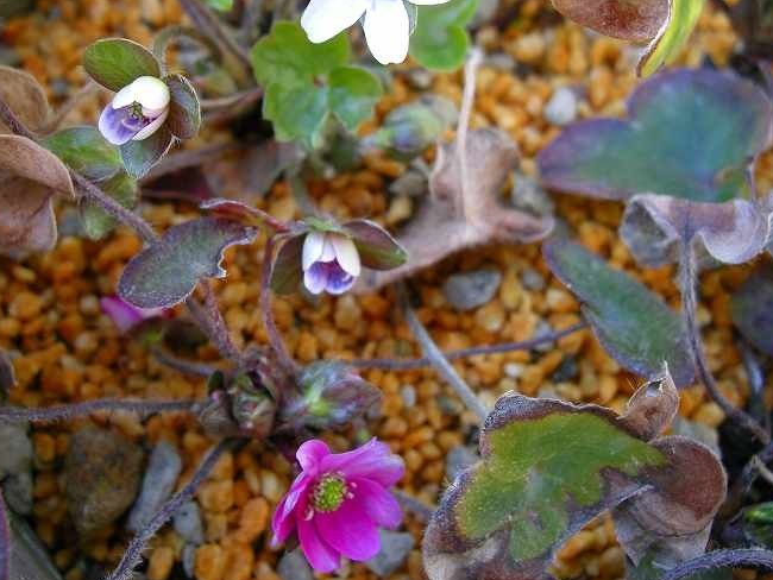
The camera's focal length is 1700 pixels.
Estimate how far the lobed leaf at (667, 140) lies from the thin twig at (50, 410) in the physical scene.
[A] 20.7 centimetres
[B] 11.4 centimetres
[B]

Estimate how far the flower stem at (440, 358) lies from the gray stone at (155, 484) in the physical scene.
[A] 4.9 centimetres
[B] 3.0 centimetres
[A]

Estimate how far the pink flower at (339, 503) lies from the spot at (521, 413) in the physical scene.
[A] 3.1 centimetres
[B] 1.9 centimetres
[A]

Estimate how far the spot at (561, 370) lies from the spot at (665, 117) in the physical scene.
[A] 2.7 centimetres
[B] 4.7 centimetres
[B]

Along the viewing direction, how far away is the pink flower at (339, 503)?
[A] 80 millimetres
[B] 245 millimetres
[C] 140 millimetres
[B]

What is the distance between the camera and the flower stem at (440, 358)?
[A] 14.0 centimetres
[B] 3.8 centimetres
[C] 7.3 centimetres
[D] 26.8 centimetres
[D]

